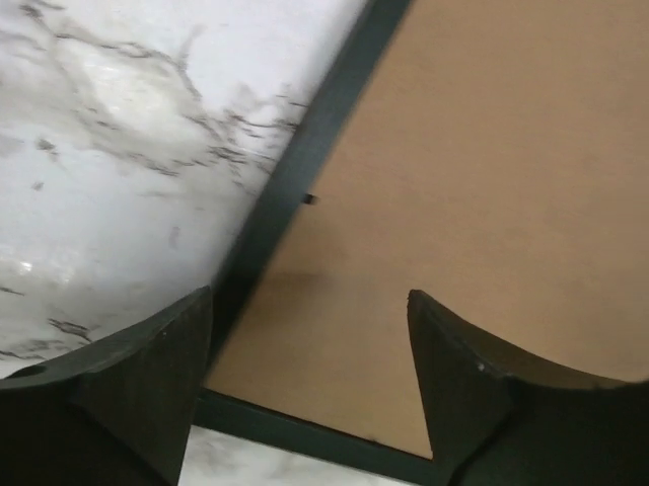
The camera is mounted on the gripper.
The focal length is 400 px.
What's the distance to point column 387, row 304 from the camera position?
19.4 centimetres
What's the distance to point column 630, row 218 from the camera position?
25.2 centimetres
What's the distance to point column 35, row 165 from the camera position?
14.0 centimetres
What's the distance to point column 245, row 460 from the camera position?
19.3 centimetres
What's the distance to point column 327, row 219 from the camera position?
17.4 centimetres
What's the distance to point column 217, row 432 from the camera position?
18.5 centimetres
